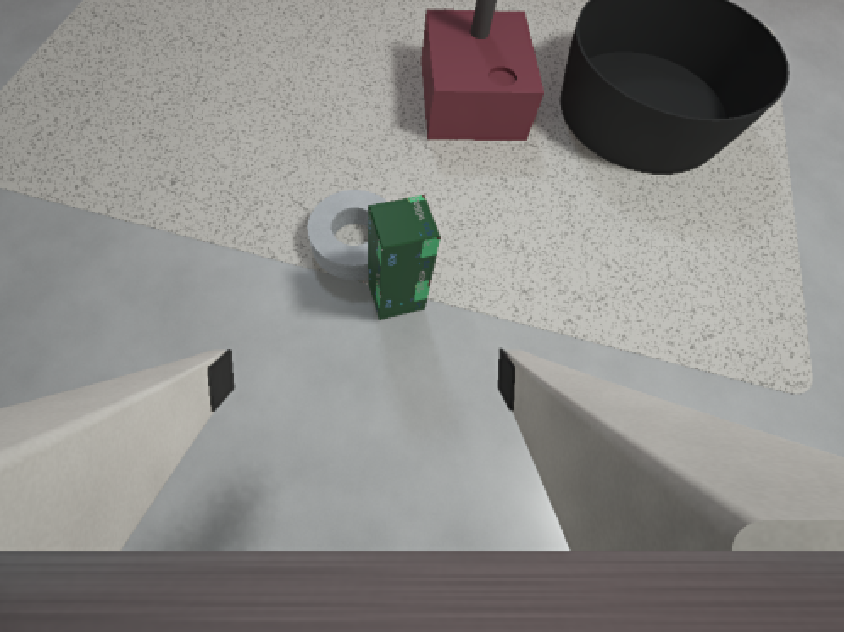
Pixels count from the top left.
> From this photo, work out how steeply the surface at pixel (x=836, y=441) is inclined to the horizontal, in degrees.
0 deg
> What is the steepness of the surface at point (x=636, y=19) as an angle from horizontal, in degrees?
82 deg
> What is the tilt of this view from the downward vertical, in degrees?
27 deg
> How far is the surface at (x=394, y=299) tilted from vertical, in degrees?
0 deg
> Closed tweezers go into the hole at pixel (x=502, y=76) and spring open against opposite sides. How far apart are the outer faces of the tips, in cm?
2.2 centimetres
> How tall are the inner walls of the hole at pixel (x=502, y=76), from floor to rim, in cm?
0.4 centimetres
